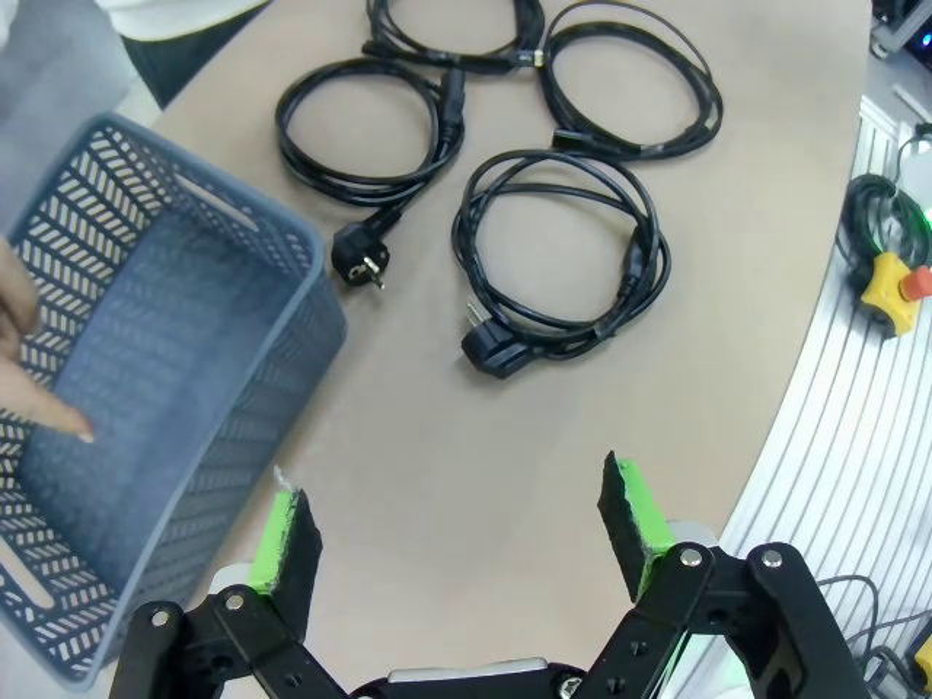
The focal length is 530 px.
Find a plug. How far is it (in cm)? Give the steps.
Position in the image: (492, 348)
Opposite edges: (476, 366), (504, 327)
Size in pixels = sqrt((504 - 476)^2 + (366 - 327)^2) = 48 px
Real size: about 3.1 cm
Distance from the camera = focal length * real size / size in pixels = 530 * 3.1 / 48 = 34.2 cm
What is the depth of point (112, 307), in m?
0.365
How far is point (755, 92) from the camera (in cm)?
43.2
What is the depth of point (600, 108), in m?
0.416
